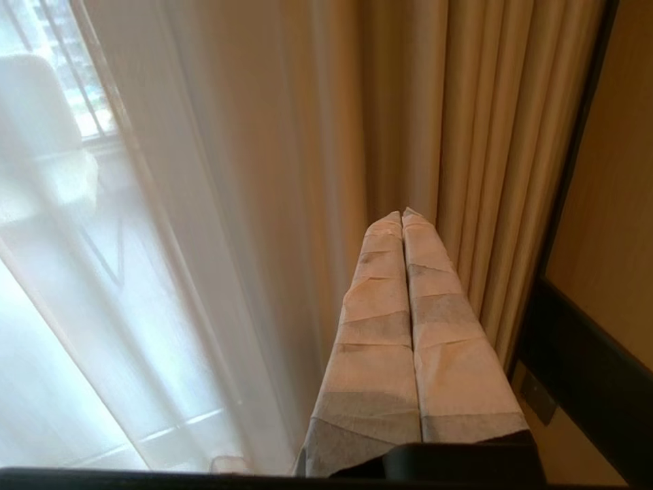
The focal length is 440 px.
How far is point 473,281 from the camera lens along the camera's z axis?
64.9 cm

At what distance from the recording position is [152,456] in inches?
34.20

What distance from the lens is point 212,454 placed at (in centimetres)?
93.7

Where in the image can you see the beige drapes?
(348, 136)

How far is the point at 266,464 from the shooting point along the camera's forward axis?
3.170ft
